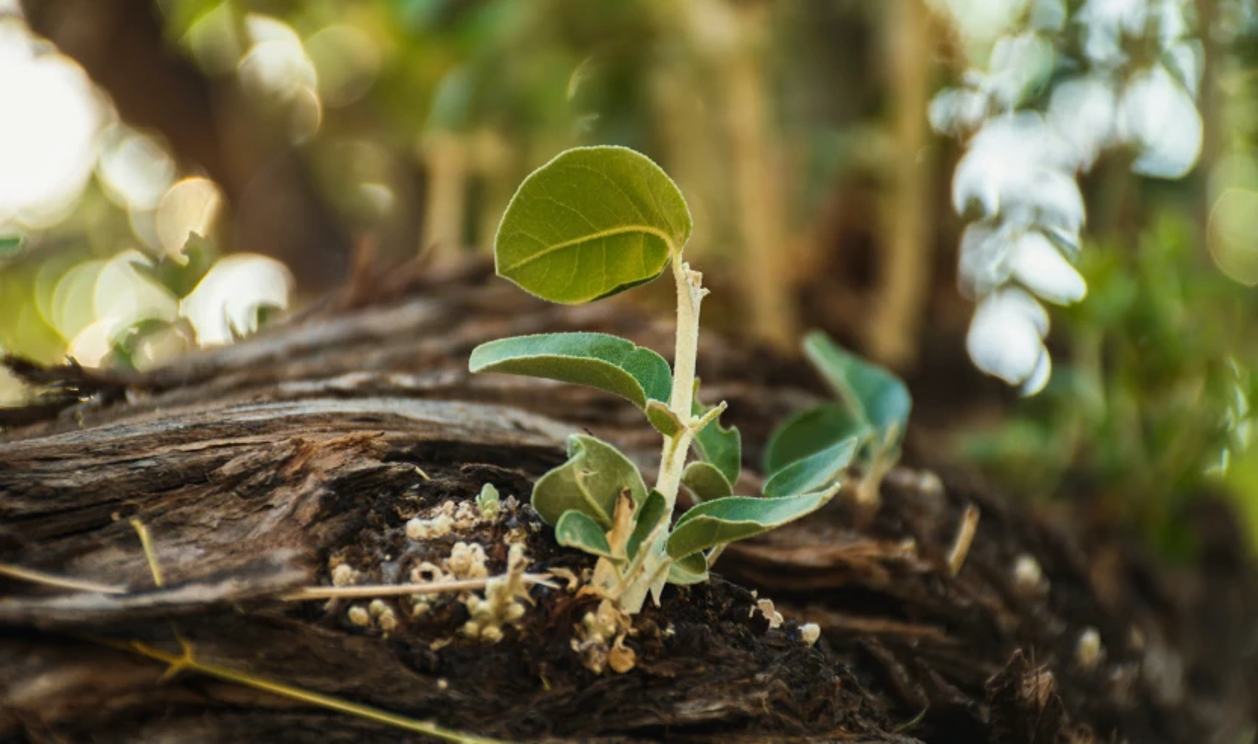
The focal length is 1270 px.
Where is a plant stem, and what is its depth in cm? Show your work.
Position in the image: (672, 443)
Opposite edges: (638, 610), (696, 271)
Span in the image = √((696 - 638)² + (610 - 271)²) = 344 px
Physical span ≈ 5.3 cm
Distance = focal length · physical span / span in the image = 1270 · 5.3 / 344 = 19.6 cm
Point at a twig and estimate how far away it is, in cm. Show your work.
Position in the image: (407, 589)
Opposite edges: (280, 598), (558, 585)
Span in the image = √((558 - 280)² + (598 - 585)²) = 278 px
Physical span ≈ 4.1 cm
Distance = focal length · physical span / span in the image = 1270 · 4.1 / 278 = 18.7 cm
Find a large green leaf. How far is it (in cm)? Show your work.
Position in the image: (591, 226)
Opposite edges: (495, 257), (681, 195)
Span in the image = √((681 - 495)² + (257 - 195)²) = 196 px
Physical span ≈ 3.0 cm
Distance = focal length · physical span / span in the image = 1270 · 3.0 / 196 = 19.4 cm
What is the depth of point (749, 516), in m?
0.187
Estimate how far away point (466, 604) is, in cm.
19.2
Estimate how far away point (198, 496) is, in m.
0.209
